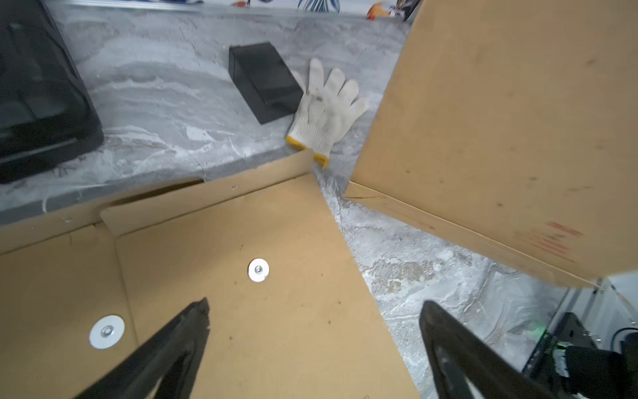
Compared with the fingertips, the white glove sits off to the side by 2 centimeters right.
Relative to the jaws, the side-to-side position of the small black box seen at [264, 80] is 7 centimeters left.
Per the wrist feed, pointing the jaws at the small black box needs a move up.
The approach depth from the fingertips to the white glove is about 35 centimeters.
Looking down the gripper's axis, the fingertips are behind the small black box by 30 centimeters.
